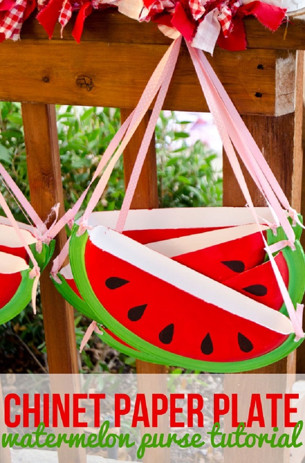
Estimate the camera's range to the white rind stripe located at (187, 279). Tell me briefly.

35.6 inches from the camera.

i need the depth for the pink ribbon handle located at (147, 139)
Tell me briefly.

Roughly 35.6 inches from the viewpoint.

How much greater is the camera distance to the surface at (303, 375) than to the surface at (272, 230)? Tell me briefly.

That's about 17.8 inches.

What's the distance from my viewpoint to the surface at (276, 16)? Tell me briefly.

32.1 inches, roughly.

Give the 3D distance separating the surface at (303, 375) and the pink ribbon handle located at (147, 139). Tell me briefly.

It comes to 23.6 inches.

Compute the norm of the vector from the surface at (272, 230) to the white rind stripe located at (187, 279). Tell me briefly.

My estimate is 4.0 inches.

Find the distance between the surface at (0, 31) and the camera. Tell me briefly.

The depth is 36.0 inches.

